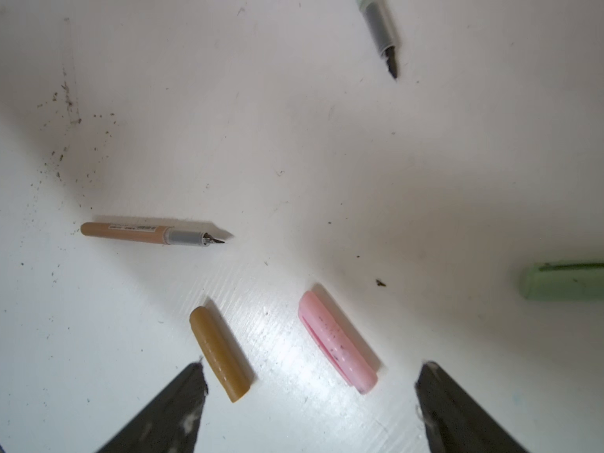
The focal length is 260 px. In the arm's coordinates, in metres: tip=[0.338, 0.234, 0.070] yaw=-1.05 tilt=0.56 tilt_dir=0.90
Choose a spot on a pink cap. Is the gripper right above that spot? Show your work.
Pink cap: pixel (336, 343)
Where the gripper would land: (331, 333)
Error right in the image: about 0.003 m
Error up in the image: about -0.005 m
Image right, in the arm's axes = (cos(yaw), sin(yaw)) = (cos(-1.05), sin(-1.05)) = (0.498, -0.867)
Image up, in the arm's axes = (-sin(yaw), cos(yaw)) = (0.867, 0.498)
Move = error right * image right + error up * image up = 0.003 * (0.498, -0.867) + (-0.005) * (0.867, 0.498) = (-0.003, -0.005) m
Target = tip + move = (0.338, 0.234) + (-0.003, -0.005) = (0.335, 0.229) m
Length of the move = sqrt((-0.003)^2 + (-0.005)^2) = 0.006 m
Lined up (within 0.02 m)? 0.006 < 0.02, so yes
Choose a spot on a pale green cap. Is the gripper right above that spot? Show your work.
Pale green cap: pixel (597, 280)
Where the gripper would land: (331, 333)
Error right in the image: about 0.122 m
Error up in the image: about 0.032 m
Image right, in the arm's axes = (cos(yaw), sin(yaw)) = (cos(-1.05), sin(-1.05)) = (0.498, -0.867)
Image up, in the arm's axes = (-sin(yaw), cos(yaw)) = (0.867, 0.498)
Move = error right * image right + error up * image up = 0.122 * (0.498, -0.867) + 0.032 * (0.867, 0.498) = (0.088, -0.090) m
Target = tip + move = (0.338, 0.234) + (0.088, -0.090) = (0.426, 0.144) m
Length of the move = sqrt(0.088^2 + (-0.090)^2) = 0.126 m
Lined up (within 0.02 m)? 0.126 >= 0.02, so no
